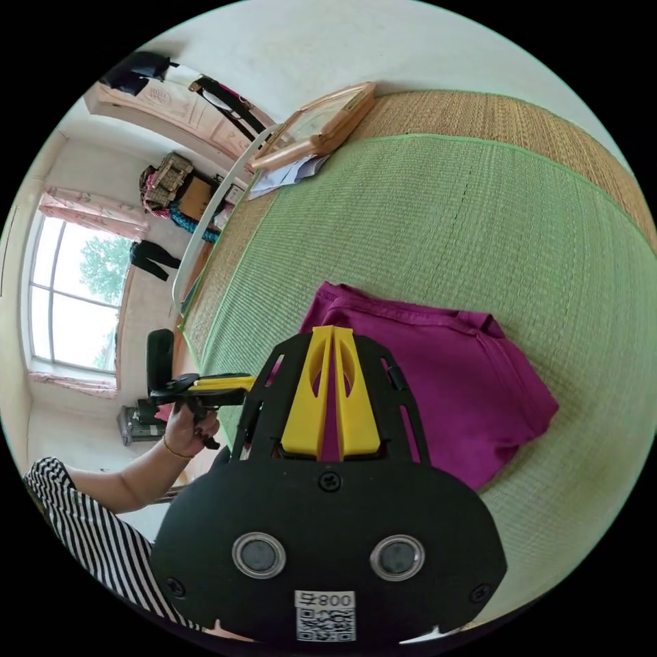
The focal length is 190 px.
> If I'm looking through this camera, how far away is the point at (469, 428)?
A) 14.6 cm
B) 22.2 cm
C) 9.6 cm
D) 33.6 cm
A
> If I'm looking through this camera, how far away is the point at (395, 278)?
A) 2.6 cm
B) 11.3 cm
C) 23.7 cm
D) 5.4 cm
C
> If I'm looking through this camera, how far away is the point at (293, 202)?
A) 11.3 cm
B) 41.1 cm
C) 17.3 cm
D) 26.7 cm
B
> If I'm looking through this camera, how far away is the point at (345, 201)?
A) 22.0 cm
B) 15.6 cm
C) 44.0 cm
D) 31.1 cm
D
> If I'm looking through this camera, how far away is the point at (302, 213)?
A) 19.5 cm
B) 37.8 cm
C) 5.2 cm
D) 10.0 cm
B
